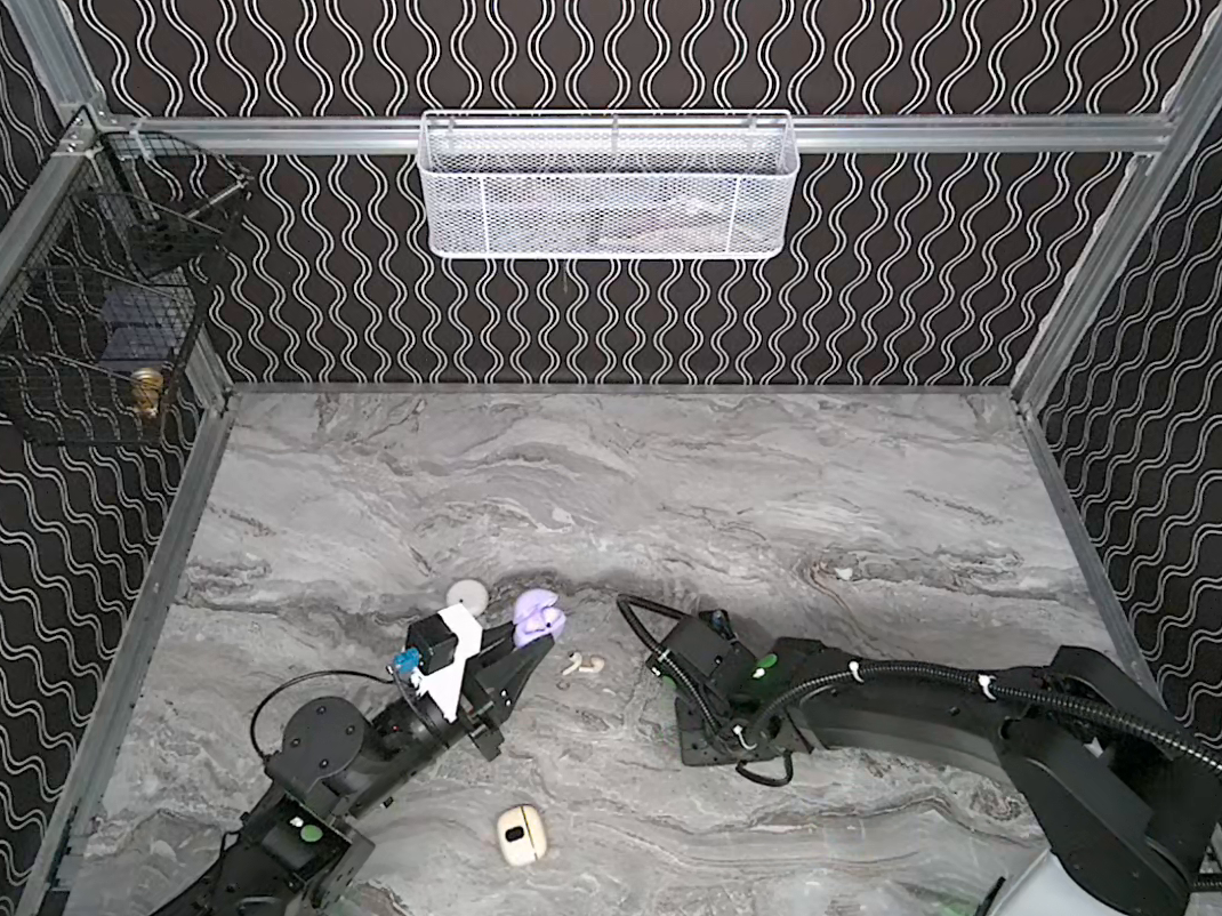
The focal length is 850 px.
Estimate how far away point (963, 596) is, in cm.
102.0
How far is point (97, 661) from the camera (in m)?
0.981
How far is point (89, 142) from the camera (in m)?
0.917
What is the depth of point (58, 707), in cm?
91.3
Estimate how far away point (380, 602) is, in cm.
101.4
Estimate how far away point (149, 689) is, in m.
0.946
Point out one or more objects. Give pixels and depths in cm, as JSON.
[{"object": "white wire mesh basket", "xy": [578, 186], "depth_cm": 103.9}, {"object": "black wire basket", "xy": [98, 303], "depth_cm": 94.6}, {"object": "small brass object", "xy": [144, 380], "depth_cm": 83.2}]
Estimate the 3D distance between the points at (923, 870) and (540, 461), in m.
0.643
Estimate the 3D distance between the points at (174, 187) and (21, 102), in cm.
18.3
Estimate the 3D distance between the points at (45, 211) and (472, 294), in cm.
49.5
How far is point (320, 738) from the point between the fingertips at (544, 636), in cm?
20.6
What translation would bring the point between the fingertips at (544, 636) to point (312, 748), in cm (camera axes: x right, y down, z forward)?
-15.3, 5.1, -13.8
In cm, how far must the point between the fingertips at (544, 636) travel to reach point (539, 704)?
23.7
